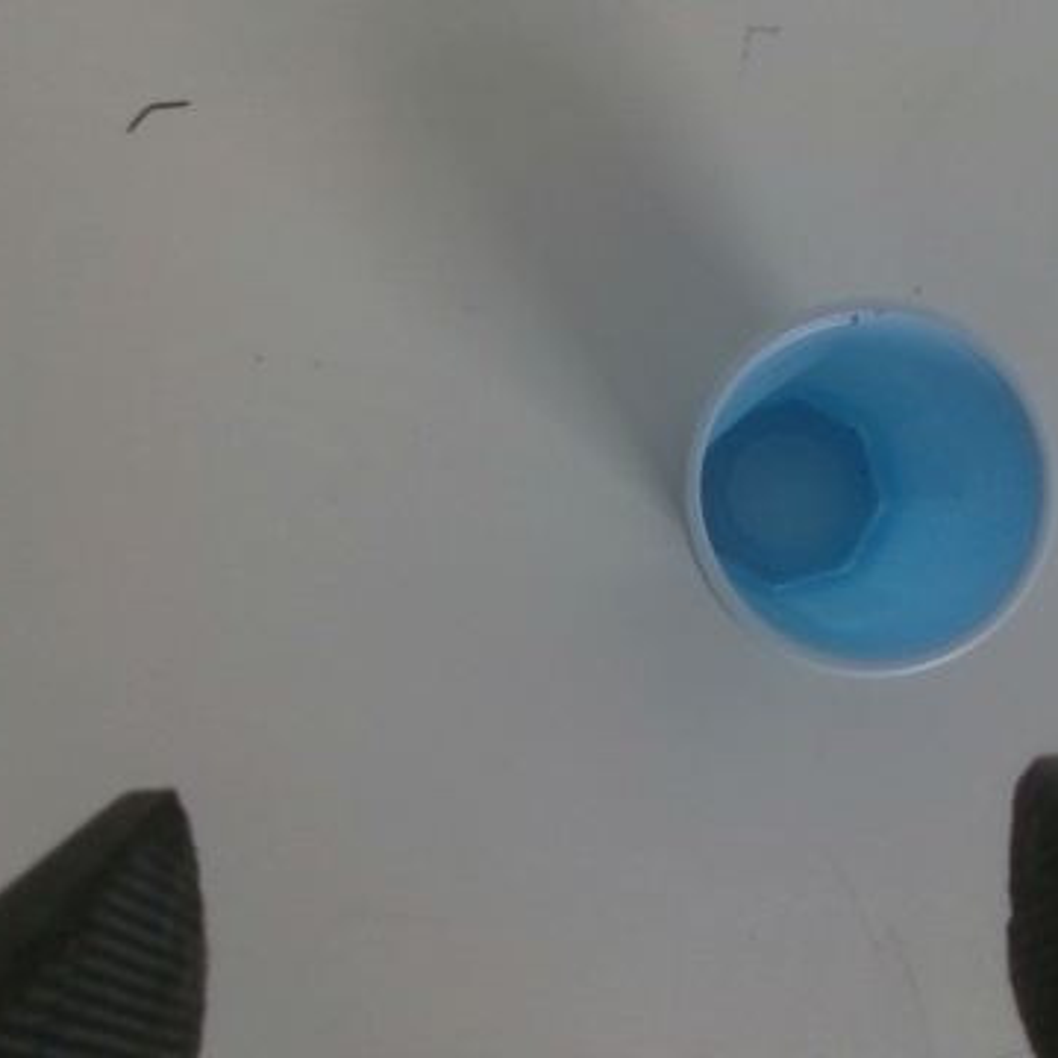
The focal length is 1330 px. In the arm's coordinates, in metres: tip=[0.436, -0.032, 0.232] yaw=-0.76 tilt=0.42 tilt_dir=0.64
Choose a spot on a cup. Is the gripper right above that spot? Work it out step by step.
Cup: pixel (868, 504)
Where the gripper would land: (542, 680)
Offset right in the picture ≈ 0.080 m
Offset up in the picture ≈ 0.039 m
Picture right, in the arm's axes = (cos(yaw), sin(yaw)) = (cos(-0.76), sin(-0.76)) = (0.725, -0.689)
Picture up, in the arm's axes = (-sin(yaw), cos(yaw)) = (0.689, 0.725)
Move = offset right × picture right + offset up × picture up = 0.080 × (0.725, -0.689) + 0.039 × (0.689, 0.725) = (0.085, -0.027) m
Goal = tip + move = (0.436, -0.032) + (0.085, -0.027) = (0.521, -0.059) m
Length of the move = √(0.085² + (-0.027)²) = 0.089 m
Lined up (within 0.02 m)? 0.089 ≥ 0.02, so no
